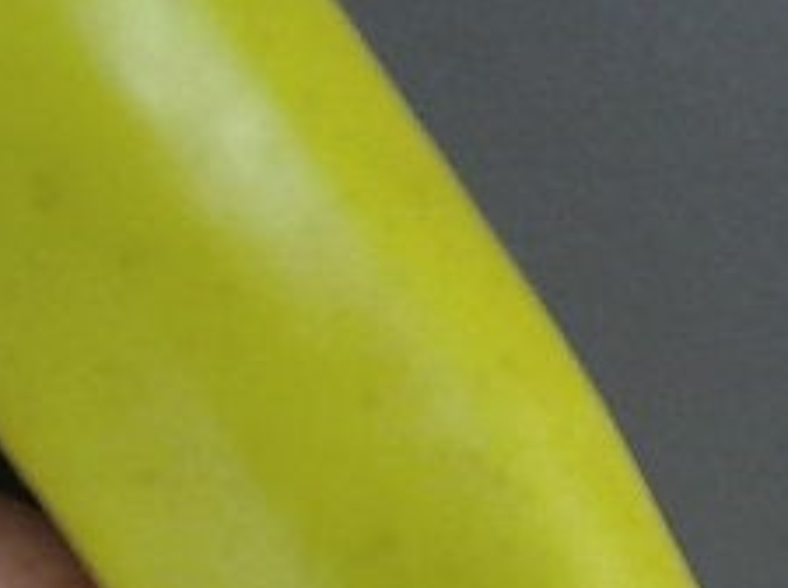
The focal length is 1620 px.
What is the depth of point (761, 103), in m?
0.185
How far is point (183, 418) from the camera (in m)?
0.114
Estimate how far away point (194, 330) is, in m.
0.113
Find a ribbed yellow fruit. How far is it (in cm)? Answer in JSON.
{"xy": [134, 176], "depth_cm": 11.1}
